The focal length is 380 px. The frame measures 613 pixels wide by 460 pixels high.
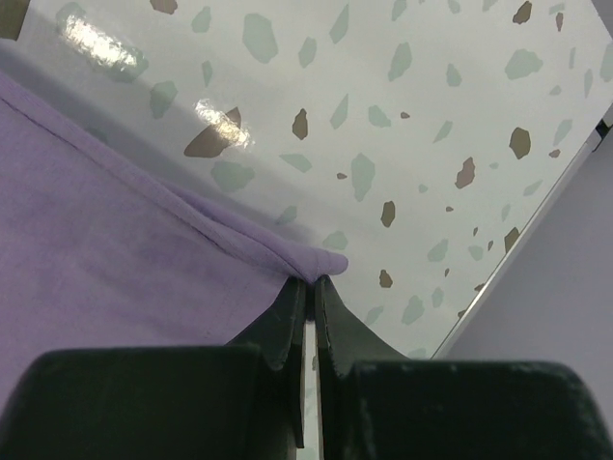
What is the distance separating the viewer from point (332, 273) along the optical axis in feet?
0.621

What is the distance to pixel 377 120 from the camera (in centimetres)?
17.7

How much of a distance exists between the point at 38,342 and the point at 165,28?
0.443 ft

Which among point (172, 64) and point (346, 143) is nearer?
point (172, 64)

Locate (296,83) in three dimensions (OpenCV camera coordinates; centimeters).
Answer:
(-0.4, -6.1, 15.9)

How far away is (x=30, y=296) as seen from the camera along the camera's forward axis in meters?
0.151

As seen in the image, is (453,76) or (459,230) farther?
(459,230)

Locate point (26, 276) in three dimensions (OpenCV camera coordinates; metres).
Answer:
(-0.109, 0.018, 0.148)

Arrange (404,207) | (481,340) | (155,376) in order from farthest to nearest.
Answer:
(481,340), (404,207), (155,376)

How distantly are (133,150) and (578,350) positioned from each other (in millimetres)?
272

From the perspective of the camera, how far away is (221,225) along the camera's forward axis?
0.162m

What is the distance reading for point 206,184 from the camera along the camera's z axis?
6.29 inches

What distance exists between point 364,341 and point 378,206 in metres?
0.119

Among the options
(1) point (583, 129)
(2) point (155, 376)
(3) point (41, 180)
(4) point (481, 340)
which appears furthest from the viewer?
(4) point (481, 340)

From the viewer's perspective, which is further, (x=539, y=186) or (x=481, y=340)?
(x=481, y=340)

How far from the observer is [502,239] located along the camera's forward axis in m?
0.232

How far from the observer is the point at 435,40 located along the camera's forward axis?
0.174 m

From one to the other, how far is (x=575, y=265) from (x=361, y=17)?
217mm

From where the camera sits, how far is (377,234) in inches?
7.82

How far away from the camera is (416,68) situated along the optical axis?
0.175 metres

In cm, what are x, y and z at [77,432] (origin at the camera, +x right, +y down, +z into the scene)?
(-1.8, 1.6, 3.0)

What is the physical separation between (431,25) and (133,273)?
0.171 m

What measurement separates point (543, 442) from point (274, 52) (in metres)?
0.155
